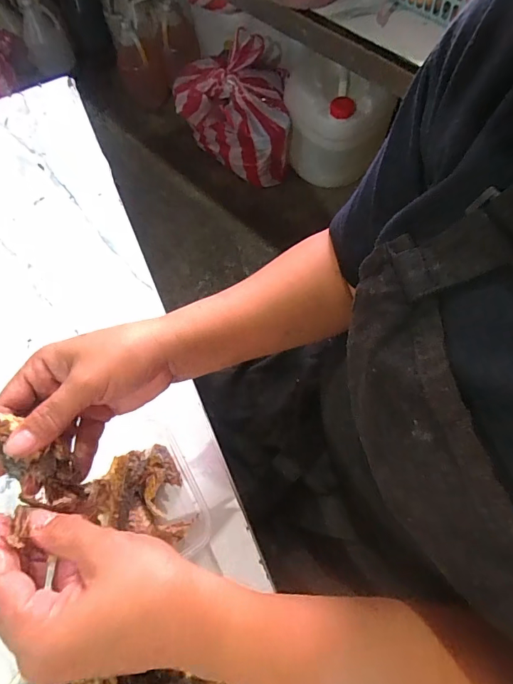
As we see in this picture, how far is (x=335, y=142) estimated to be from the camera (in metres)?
1.192

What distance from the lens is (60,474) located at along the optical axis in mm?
270

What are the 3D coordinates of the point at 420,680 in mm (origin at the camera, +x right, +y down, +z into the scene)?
(86, 177, 235)

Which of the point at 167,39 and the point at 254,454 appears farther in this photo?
the point at 167,39

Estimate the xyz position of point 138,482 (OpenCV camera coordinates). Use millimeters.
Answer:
(-103, 121, 370)

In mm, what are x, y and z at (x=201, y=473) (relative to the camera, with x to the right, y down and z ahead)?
(-51, 119, 391)

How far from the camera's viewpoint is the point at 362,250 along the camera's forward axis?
30.7cm

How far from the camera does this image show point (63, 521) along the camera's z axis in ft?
0.800

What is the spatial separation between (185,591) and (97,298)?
0.339 m

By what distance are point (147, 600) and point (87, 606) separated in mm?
28

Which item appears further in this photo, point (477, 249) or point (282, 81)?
point (282, 81)

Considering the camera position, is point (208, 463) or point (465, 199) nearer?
point (465, 199)

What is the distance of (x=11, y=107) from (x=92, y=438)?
56.0 centimetres

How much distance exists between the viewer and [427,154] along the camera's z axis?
0.714 feet

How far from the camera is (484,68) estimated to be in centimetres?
18.1

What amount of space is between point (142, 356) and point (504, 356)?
209 mm

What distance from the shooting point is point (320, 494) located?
16.03 inches

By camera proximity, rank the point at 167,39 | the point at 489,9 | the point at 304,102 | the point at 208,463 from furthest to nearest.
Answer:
1. the point at 167,39
2. the point at 304,102
3. the point at 208,463
4. the point at 489,9

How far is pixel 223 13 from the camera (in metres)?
1.289

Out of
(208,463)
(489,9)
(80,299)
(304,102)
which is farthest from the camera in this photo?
(304,102)

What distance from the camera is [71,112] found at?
1.878ft

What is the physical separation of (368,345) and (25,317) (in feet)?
1.300

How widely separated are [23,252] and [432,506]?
507mm
